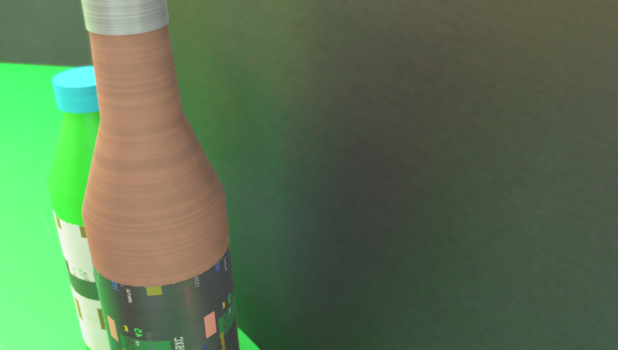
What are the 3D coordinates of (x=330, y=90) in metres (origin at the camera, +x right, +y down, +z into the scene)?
(0.008, -0.033, 0.259)

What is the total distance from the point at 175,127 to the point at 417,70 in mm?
98

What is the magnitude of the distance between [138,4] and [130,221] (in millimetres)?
82

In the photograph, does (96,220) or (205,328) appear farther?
(205,328)

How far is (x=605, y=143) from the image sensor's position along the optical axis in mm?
170

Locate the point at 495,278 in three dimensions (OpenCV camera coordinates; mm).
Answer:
(61, 34, 217)

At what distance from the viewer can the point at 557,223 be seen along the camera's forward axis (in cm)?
19.0

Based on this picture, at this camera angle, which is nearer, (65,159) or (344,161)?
(344,161)

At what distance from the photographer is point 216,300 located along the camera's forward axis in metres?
0.287

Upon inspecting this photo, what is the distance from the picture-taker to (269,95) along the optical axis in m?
0.298

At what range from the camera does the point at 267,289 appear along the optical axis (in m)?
0.363

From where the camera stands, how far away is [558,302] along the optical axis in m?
0.198

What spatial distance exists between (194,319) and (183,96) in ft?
0.472

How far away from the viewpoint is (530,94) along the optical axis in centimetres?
18.4

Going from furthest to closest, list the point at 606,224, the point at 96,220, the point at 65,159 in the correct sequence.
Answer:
1. the point at 65,159
2. the point at 96,220
3. the point at 606,224

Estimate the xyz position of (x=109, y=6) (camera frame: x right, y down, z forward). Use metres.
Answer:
(-0.069, -0.058, 0.228)

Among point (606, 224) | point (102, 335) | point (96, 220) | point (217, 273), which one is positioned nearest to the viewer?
point (606, 224)

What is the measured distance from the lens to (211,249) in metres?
0.275

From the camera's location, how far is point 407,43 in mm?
217

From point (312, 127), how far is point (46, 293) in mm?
268

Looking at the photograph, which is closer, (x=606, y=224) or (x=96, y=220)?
(x=606, y=224)

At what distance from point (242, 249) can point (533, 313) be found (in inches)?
7.79

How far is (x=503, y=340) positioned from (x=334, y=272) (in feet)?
0.310
